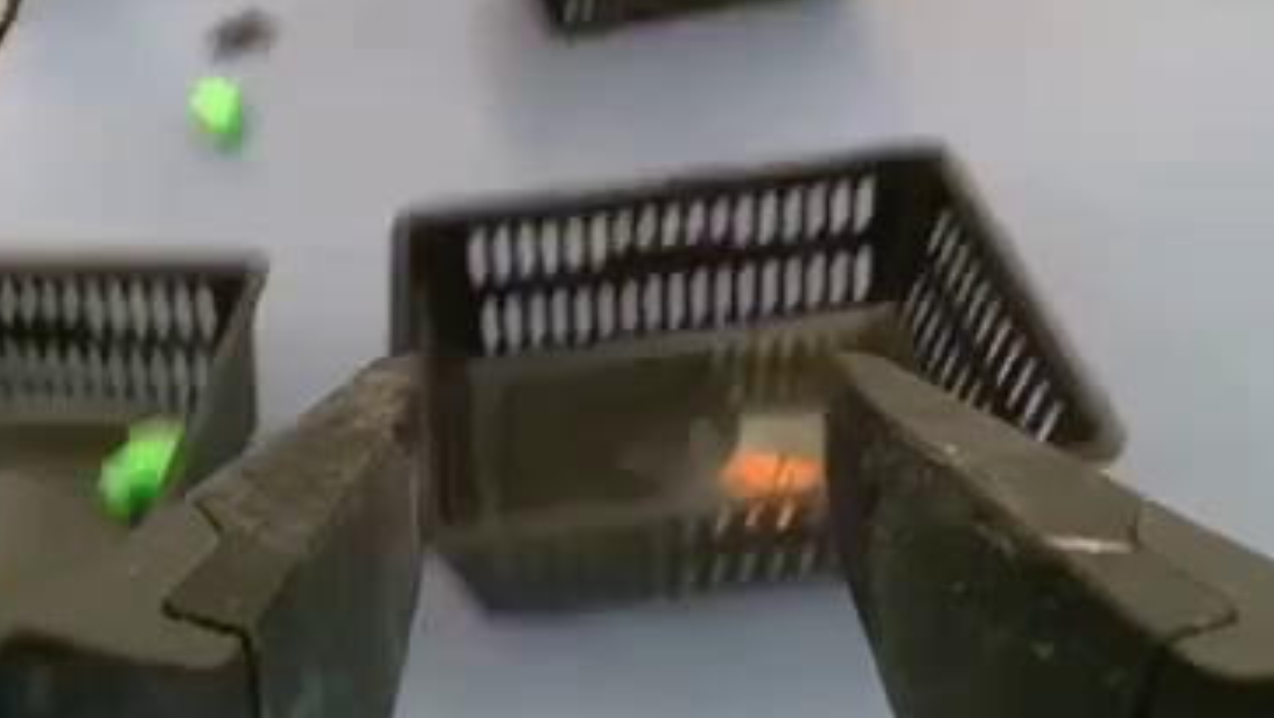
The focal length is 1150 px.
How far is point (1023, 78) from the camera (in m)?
0.42
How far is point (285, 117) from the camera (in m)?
0.46
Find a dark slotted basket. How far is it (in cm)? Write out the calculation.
Position in the image: (628, 313)
Opposite edges: (725, 172), (783, 574)
Span in pixels = √((783 - 725)² + (574 - 172)²) = 406 px
Real span ≈ 10.9 cm
Depth = focal length × real span / span in pixels = 1150 × 10.9 / 406 = 30.9 cm
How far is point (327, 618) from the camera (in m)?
0.07
